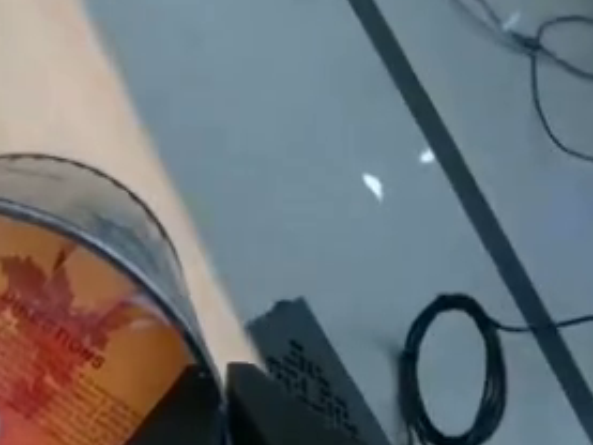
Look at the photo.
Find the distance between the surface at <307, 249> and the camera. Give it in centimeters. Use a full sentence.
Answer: Measured from the camera, the surface at <307, 249> is 145 cm away.
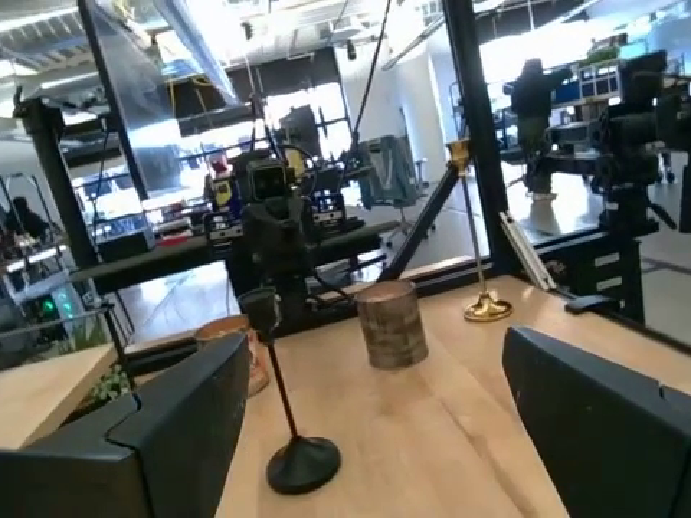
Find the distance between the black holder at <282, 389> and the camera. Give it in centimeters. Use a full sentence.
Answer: Measured from the camera, the black holder at <282, 389> is 40 cm away.
